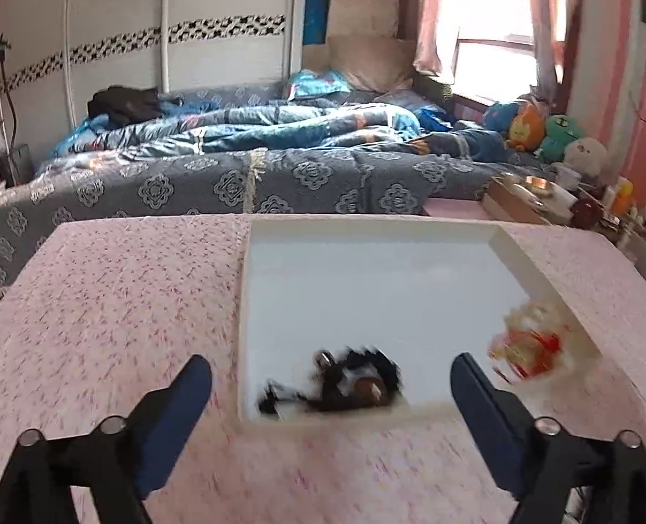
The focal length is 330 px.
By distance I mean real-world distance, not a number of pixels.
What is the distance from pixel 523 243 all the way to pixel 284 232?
35.2 cm

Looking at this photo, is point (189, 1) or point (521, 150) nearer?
point (521, 150)

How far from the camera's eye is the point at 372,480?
179mm

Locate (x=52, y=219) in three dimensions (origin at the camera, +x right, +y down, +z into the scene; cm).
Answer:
(-66.9, -11.0, 60.8)

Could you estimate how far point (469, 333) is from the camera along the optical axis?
0.946ft

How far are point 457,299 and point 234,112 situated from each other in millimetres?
1356

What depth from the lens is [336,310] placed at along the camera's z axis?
0.304m

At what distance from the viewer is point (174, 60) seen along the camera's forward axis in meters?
2.015

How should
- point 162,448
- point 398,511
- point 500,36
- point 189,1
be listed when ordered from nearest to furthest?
1. point 162,448
2. point 398,511
3. point 500,36
4. point 189,1

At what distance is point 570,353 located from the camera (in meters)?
0.245

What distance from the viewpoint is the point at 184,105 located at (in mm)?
1939

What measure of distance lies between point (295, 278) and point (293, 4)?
249.6 centimetres

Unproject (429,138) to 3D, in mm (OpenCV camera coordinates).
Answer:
(323, -380, 926)

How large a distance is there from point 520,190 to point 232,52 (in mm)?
2323

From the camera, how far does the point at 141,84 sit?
6.807ft

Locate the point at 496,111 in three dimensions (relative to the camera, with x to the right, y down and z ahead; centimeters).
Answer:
(79.6, -70.3, 126.5)

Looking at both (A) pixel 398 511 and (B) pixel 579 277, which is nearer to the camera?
(A) pixel 398 511

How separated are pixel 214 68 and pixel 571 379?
2.686m

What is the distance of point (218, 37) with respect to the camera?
197.1 cm

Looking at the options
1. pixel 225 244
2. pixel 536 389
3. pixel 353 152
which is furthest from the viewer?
pixel 353 152

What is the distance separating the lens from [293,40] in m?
2.080

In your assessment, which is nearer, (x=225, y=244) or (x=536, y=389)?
(x=536, y=389)

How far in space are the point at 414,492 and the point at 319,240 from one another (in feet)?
0.937
